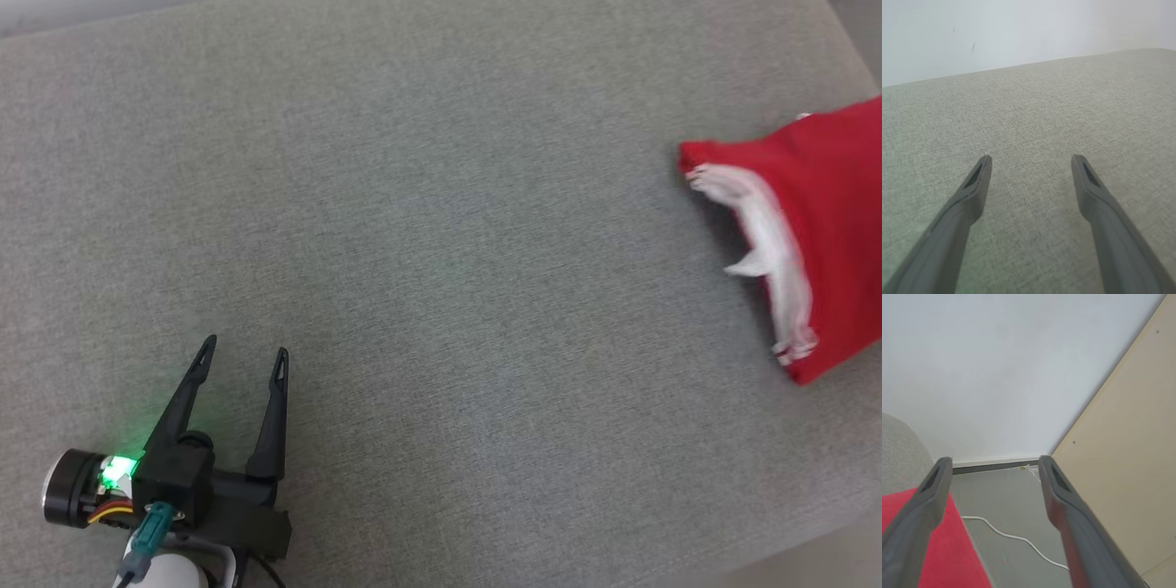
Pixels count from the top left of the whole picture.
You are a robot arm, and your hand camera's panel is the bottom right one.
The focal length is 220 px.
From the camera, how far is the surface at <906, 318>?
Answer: Looks like 15 in.
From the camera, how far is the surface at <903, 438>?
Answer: Looks like 13 in.
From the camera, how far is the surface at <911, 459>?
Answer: Looks like 12 in.
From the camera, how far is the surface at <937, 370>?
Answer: Looks like 19 in.
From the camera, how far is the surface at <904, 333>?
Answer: Looks like 16 in.
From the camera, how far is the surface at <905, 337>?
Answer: Looks like 16 in.
